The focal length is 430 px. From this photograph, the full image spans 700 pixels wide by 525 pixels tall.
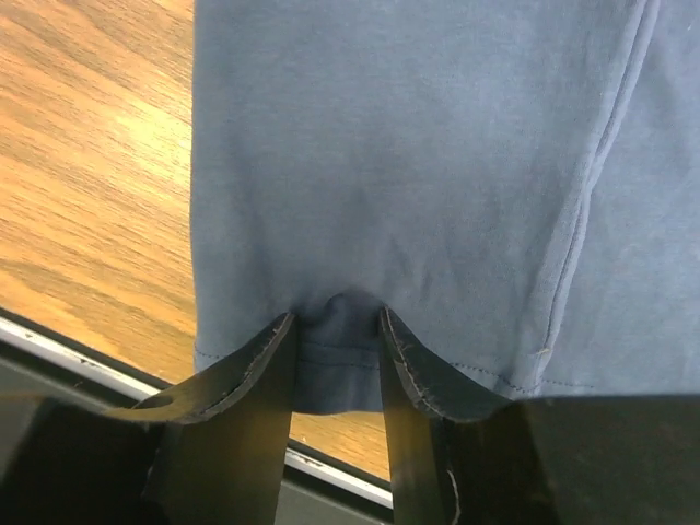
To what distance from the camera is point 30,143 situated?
0.133 metres

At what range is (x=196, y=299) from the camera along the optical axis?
0.149 metres

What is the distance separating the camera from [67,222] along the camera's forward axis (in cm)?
14.2

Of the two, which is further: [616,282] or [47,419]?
[616,282]

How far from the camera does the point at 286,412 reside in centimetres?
11.6

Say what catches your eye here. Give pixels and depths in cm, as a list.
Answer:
- blue cloth (416, 142): 13.1 cm

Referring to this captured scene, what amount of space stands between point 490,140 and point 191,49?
92 mm

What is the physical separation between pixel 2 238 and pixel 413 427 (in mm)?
155

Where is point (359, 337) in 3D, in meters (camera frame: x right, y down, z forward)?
(0.002, 0.025, 0.153)

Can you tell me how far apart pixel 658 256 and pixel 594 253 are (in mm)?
22

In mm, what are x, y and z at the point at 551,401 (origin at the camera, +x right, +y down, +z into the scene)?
(16, 11, 33)

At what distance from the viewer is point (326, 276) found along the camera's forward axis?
14.5 cm

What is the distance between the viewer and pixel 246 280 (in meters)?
0.145

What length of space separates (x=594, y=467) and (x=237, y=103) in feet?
0.411

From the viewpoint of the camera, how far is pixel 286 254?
14.2 cm

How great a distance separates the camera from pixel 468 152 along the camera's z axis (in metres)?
0.133

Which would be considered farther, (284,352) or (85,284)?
(85,284)

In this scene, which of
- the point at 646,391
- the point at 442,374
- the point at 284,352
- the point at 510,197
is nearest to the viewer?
the point at 442,374
